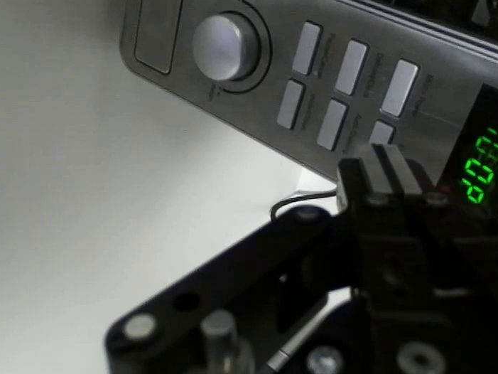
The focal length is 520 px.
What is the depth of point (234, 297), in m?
0.09
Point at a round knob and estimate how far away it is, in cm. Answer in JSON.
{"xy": [225, 47], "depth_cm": 24.6}
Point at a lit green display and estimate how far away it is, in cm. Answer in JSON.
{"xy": [494, 147], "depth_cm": 20.1}
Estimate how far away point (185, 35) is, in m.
0.27
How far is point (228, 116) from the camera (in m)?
0.27
